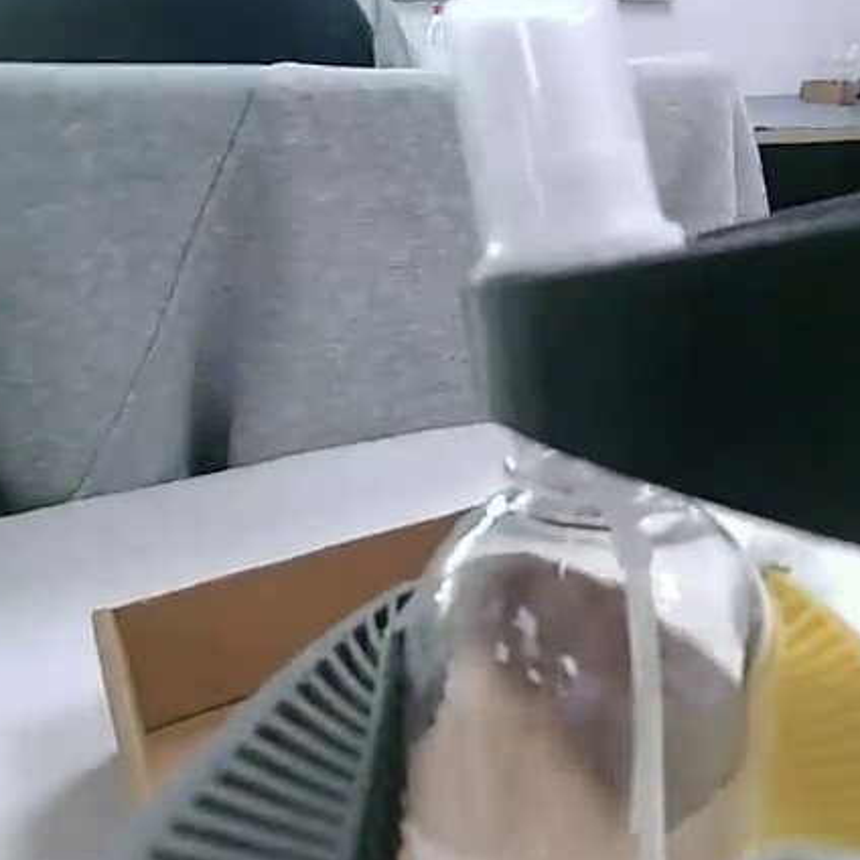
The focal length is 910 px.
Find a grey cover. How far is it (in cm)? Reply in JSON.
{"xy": [179, 270], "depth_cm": 40.7}
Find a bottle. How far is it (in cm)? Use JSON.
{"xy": [589, 625], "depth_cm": 9.7}
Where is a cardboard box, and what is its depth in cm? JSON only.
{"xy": [189, 654], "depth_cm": 29.9}
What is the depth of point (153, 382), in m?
0.43
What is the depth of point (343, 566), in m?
0.32
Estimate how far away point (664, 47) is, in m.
2.18
